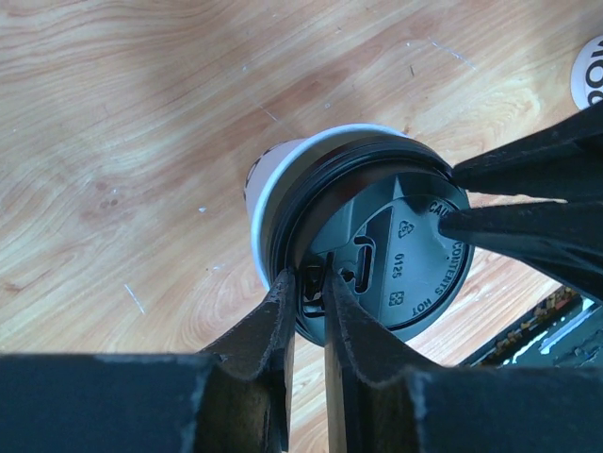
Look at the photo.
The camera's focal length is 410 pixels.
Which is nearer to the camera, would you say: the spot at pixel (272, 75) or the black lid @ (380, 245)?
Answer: black lid @ (380, 245)
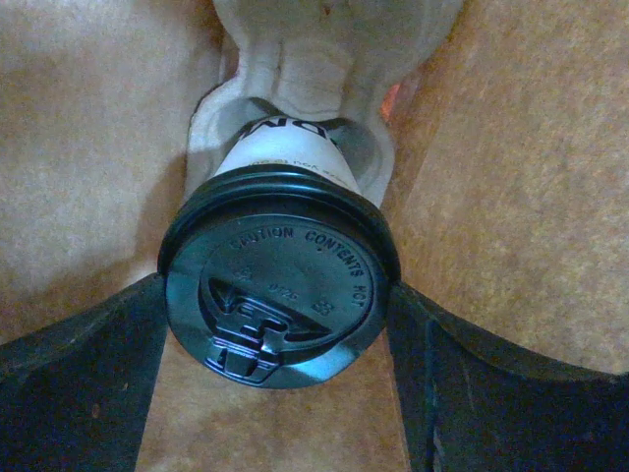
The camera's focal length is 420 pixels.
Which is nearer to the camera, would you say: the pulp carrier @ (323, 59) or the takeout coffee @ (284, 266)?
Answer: takeout coffee
